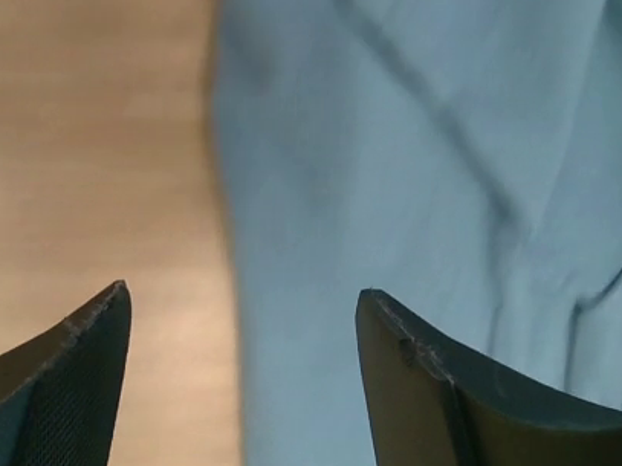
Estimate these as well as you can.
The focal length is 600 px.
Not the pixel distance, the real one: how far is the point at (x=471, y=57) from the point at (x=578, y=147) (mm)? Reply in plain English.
Going straight from the point at (x=471, y=57) to the point at (x=578, y=147) covers 58 millimeters.

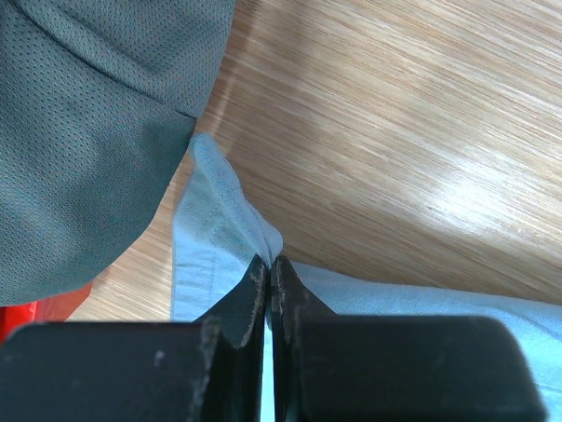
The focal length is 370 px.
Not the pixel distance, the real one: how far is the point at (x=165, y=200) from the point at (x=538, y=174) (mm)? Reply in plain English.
Going straight from the point at (x=165, y=200) to the point at (x=538, y=174) covers 184 millimeters.

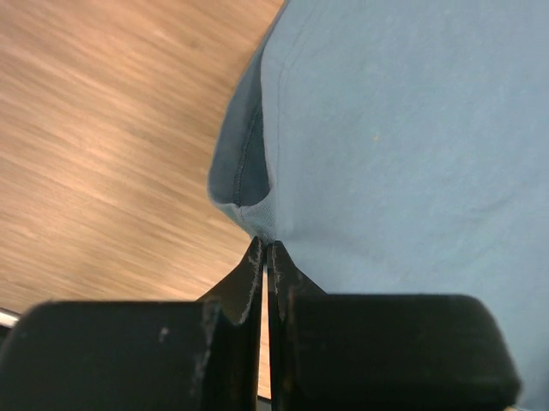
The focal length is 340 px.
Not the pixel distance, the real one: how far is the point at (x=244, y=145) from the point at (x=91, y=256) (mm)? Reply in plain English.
Going straight from the point at (x=244, y=145) to the point at (x=91, y=256) covers 133 millimeters.

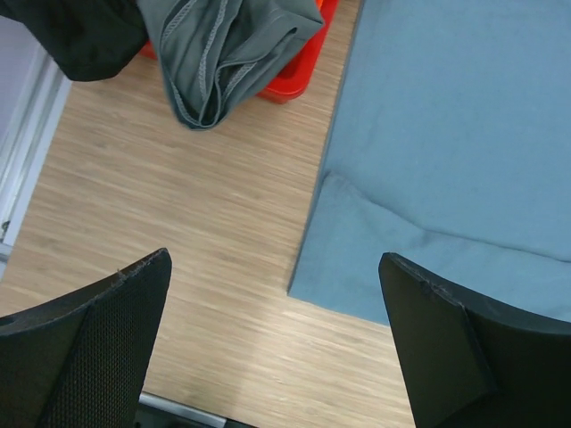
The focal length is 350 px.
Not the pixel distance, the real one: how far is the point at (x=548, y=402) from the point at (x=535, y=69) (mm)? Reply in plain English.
Going straight from the point at (x=548, y=402) to the point at (x=535, y=69) covers 424 millimeters.

